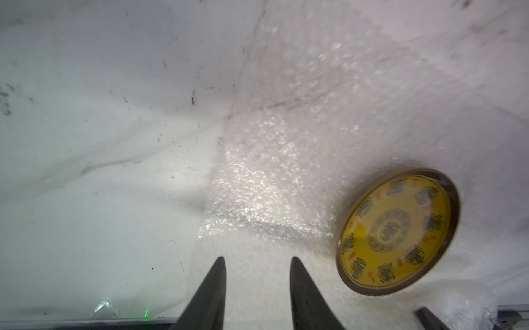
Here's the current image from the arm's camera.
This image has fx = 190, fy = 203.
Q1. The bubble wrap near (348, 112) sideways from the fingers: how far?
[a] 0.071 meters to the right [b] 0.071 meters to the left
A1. a

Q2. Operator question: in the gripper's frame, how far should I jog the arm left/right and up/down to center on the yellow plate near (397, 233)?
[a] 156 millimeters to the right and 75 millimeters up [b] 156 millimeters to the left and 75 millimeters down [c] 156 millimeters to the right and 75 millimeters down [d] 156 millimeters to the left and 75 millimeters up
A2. c

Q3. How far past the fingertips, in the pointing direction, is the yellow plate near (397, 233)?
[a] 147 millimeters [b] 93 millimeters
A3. b

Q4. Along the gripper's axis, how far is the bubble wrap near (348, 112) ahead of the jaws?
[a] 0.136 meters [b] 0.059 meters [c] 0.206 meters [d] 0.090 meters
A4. d

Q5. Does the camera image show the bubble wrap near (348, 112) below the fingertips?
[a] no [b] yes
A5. a

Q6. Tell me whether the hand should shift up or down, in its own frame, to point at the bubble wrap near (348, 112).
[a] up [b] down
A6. a

